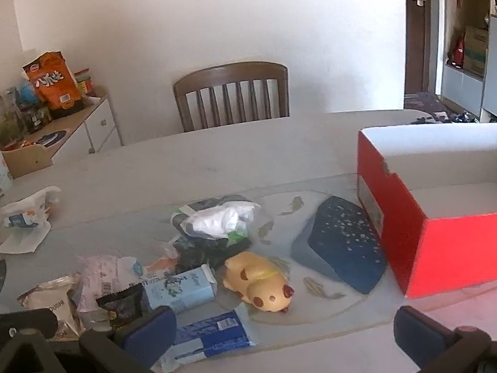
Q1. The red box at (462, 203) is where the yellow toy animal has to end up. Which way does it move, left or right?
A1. right

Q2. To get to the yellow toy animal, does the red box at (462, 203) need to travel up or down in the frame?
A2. down

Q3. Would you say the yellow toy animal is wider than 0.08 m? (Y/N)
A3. N

